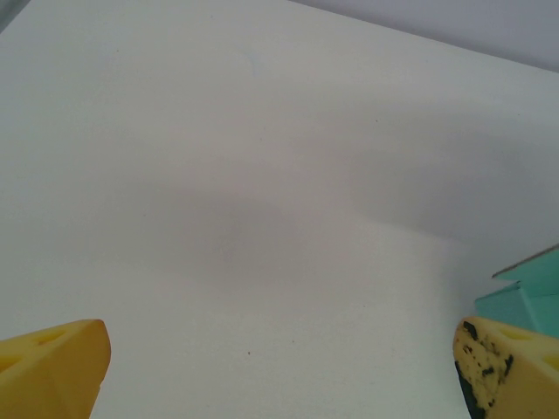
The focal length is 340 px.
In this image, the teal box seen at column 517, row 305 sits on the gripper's right.
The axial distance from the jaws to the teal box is 5 inches.
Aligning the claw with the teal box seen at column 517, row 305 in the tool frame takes 7 inches to the right and 4 inches down.
